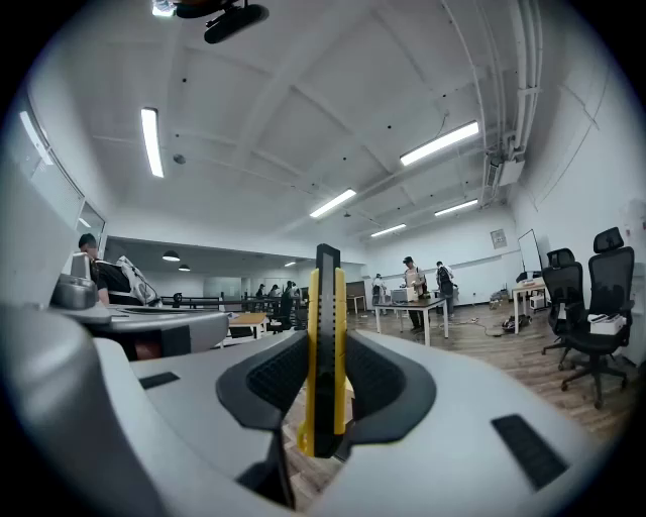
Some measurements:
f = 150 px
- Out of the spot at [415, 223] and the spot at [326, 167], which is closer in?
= spot at [326, 167]
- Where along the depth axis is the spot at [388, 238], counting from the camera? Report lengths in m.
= 5.95
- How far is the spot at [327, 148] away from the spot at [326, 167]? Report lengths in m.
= 0.46
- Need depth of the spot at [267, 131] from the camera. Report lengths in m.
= 2.09
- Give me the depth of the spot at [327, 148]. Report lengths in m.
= 2.52
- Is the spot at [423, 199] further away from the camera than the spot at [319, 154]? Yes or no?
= Yes.
